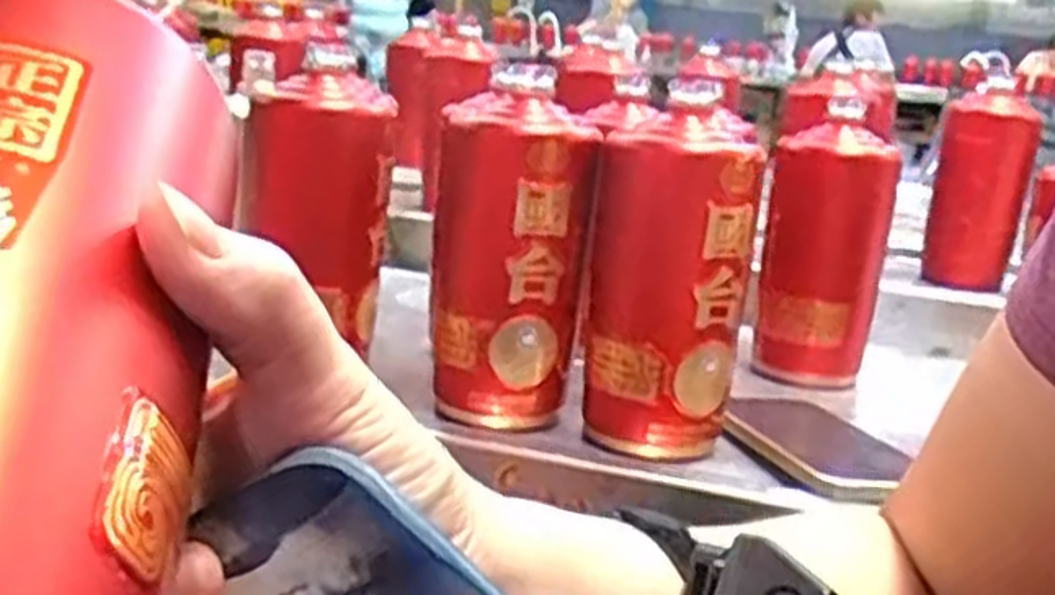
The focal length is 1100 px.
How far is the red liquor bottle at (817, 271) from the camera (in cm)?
76.2
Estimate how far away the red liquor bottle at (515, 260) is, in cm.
62.2
